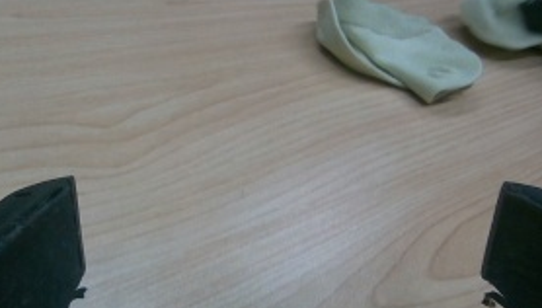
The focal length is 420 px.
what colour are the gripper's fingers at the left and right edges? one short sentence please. the gripper's fingers are black.
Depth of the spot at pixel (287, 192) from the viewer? Its depth is about 173 mm.
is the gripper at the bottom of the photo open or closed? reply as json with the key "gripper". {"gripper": "open"}
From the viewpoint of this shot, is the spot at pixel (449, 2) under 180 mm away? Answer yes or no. no
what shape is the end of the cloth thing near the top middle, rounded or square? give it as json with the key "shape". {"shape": "rounded"}
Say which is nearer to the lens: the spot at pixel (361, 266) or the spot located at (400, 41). The nearer one is the spot at pixel (361, 266).
